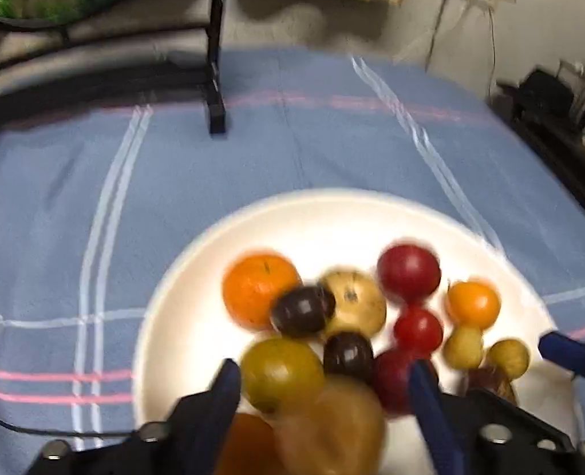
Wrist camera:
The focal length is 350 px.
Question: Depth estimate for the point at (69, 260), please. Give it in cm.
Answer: 21.4 cm

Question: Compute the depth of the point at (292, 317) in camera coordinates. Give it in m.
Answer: 0.152 m

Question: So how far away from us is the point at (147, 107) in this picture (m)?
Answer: 0.380 m

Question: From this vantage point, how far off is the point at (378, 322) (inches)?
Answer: 7.1 in

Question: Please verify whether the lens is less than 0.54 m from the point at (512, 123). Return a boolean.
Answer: false

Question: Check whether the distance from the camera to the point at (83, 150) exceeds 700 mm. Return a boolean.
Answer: false

